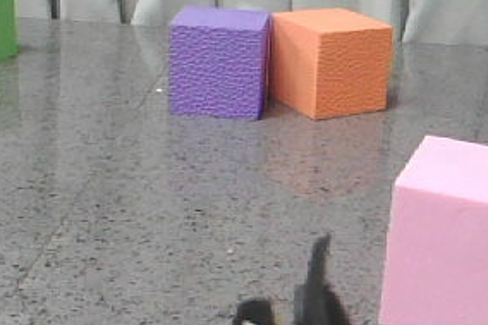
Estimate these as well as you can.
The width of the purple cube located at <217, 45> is 6.2 centimeters.
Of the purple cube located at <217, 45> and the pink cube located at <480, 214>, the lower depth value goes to the pink cube.
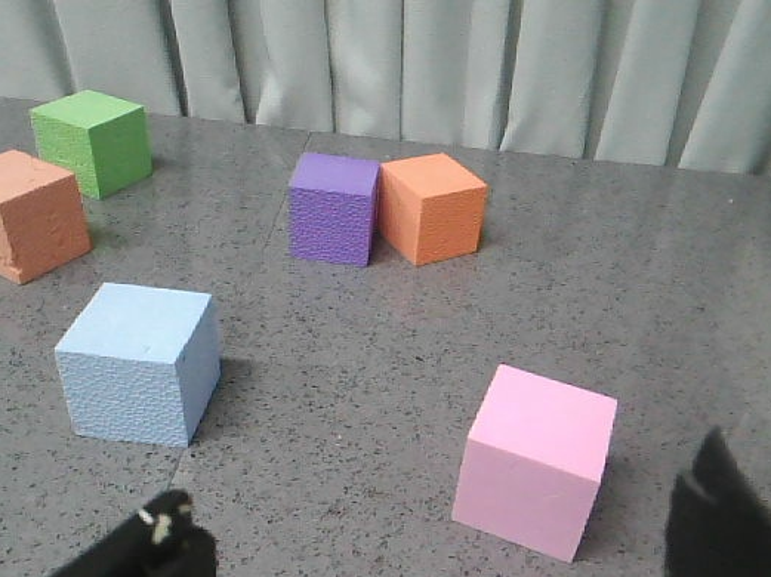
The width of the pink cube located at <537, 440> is 6.1 centimeters.
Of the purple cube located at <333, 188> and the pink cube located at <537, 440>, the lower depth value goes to the pink cube.
